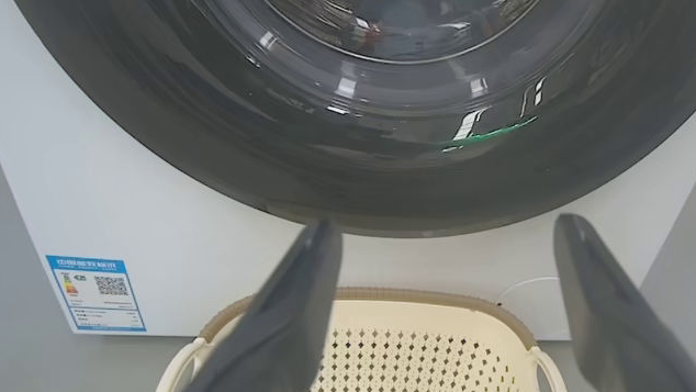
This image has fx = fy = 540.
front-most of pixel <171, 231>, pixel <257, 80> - Pixel <257, 80>
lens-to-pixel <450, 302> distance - 49 cm
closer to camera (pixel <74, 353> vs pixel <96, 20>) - Pixel <96, 20>
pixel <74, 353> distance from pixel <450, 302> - 38 cm
